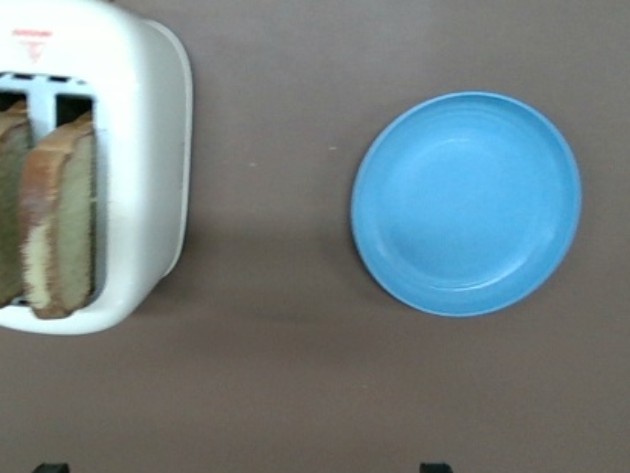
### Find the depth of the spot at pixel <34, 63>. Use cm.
35.0

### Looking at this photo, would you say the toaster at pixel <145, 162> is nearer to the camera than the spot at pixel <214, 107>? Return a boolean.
true

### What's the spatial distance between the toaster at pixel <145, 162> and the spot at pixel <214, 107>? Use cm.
15.6

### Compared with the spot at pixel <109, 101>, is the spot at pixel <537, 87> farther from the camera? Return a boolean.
true

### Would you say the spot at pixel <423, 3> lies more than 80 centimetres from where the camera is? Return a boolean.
false

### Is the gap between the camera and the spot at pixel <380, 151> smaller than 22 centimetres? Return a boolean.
false

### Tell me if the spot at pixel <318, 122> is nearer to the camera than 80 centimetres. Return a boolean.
true

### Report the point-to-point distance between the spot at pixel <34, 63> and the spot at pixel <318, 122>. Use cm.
24.6

